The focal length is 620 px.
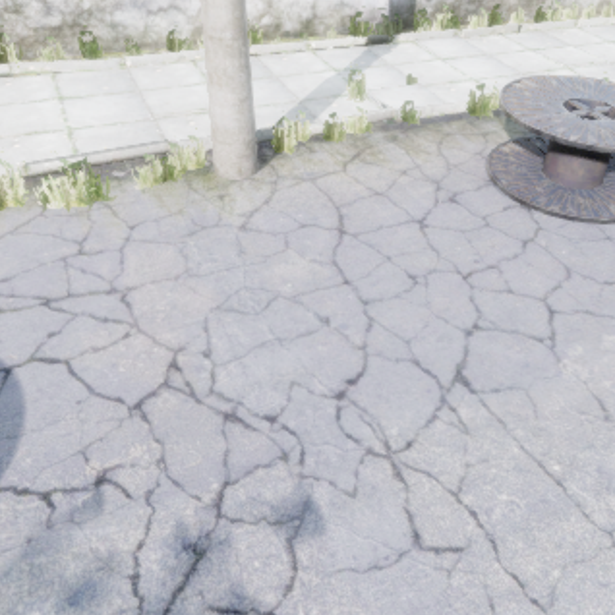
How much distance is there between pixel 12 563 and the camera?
3.72m

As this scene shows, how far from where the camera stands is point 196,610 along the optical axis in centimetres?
347

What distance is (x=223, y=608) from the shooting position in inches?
137

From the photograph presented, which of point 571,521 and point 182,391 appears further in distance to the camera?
point 182,391

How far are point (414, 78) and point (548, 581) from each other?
301 inches

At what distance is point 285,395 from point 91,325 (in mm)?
1722

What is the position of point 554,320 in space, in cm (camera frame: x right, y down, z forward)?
(216, 11, 516)

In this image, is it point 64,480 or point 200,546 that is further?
point 64,480

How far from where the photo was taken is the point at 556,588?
344cm

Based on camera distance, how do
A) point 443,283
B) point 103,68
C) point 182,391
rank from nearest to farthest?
point 182,391, point 443,283, point 103,68

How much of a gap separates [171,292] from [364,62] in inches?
251

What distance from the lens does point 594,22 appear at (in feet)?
40.0

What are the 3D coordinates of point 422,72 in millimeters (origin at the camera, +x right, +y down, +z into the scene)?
(1917, -3854, 9769)

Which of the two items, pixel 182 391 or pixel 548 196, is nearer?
pixel 182 391

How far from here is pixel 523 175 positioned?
705 centimetres

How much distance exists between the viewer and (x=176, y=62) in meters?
9.80

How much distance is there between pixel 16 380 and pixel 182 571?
2.01 meters

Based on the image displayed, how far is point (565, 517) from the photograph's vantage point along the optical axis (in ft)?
12.4

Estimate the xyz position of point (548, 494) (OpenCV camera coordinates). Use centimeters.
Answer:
(157, 120, 389)

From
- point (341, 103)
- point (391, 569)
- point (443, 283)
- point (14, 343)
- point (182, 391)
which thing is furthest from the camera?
point (341, 103)

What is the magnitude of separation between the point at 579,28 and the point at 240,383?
1158cm

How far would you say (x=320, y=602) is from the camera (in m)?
3.46

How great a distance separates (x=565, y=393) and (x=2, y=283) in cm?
471
